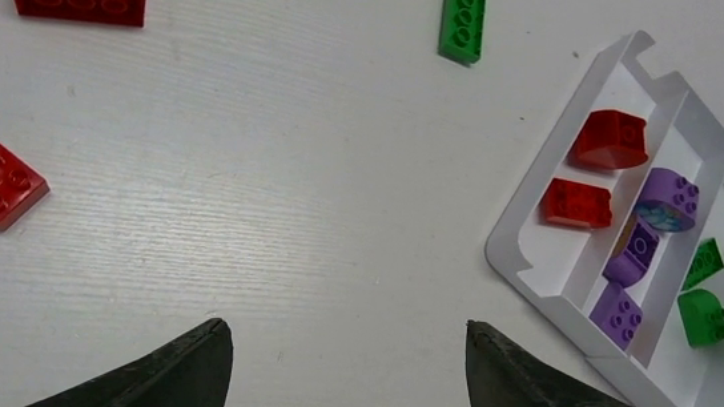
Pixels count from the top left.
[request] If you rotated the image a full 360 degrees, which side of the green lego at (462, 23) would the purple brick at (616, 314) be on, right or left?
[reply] Right.
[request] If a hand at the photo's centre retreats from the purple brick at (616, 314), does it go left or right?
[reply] Left.
